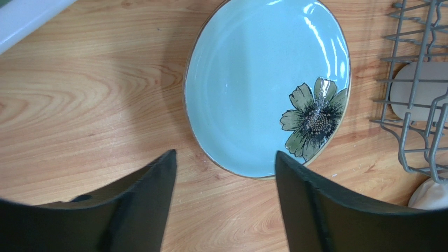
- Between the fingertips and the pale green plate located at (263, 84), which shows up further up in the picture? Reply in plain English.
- In the picture, the pale green plate located at (263, 84) appears further up.
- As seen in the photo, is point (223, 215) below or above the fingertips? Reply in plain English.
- In the photo, point (223, 215) is below the fingertips.
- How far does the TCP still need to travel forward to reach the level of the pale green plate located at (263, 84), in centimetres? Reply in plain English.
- To be level with the pale green plate located at (263, 84), the gripper must still advance 11.6 centimetres.
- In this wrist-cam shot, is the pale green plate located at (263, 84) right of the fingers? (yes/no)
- yes
